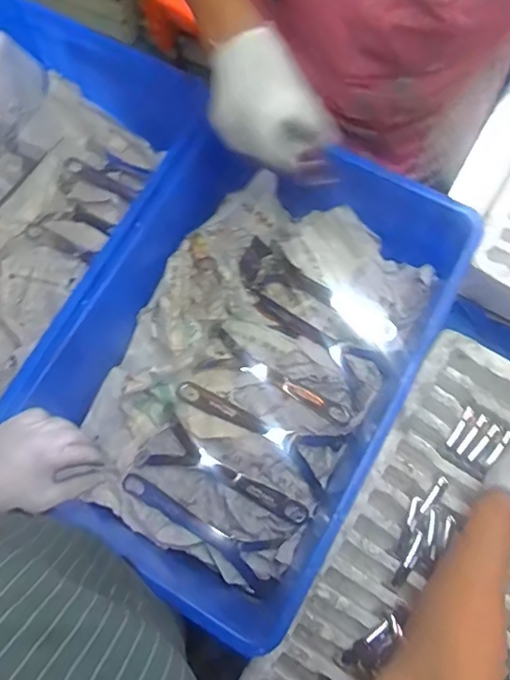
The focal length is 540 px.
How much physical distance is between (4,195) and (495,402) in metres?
0.731

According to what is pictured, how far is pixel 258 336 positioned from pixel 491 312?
345 mm

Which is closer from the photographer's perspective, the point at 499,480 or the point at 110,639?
the point at 110,639

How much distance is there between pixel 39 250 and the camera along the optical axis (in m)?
0.748

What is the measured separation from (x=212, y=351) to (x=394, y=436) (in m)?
0.249

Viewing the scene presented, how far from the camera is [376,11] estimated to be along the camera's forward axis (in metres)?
0.522

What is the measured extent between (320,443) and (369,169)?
0.336 m

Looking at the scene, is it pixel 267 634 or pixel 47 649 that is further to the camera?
pixel 267 634

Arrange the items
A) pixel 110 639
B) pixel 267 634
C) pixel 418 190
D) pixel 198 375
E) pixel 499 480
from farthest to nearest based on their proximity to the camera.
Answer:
pixel 198 375 → pixel 418 190 → pixel 499 480 → pixel 267 634 → pixel 110 639

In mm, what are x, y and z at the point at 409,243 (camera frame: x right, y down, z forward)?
(200, -126, 695)

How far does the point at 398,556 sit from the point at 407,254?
1.253 feet

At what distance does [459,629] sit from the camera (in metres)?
0.425

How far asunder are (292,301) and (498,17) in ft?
1.258

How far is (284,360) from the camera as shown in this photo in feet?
2.241

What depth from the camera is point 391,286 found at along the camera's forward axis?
717 mm

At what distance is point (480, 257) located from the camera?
2.375 ft

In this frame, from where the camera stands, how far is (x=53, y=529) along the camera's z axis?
0.416m

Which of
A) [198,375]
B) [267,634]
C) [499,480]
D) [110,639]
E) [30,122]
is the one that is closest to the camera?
[110,639]

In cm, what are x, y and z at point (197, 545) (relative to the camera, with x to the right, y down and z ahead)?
(-7.0, 25.0, 65.0)

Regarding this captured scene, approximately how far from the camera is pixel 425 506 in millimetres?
650

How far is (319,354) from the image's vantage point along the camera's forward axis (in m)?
0.690

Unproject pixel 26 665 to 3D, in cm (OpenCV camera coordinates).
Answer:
(-11.2, 16.0, 26.2)
